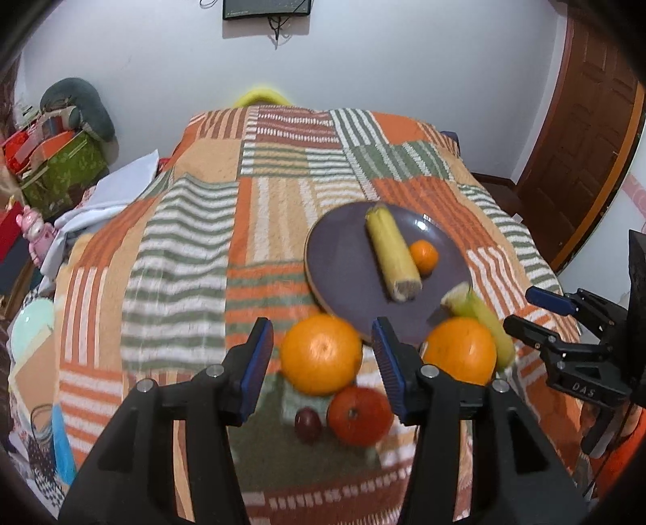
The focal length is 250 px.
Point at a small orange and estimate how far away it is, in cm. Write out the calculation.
Location: (423, 255)
Edges: (418, 240), (432, 271)
Apparent span = √((432 - 418)² + (271 - 240)²) = 34 px
True span ≈ 3.7 cm
Depth = focal length × true span / apparent span = 250 × 3.7 / 34 = 27.2 cm
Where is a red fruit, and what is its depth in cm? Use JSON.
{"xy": [359, 416], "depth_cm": 13.9}
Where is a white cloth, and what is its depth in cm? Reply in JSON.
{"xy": [117, 190], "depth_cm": 50.3}
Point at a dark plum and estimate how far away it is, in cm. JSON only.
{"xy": [309, 424], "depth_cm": 15.1}
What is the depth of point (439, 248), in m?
0.29
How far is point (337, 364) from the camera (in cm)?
16.3
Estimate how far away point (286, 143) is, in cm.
44.2
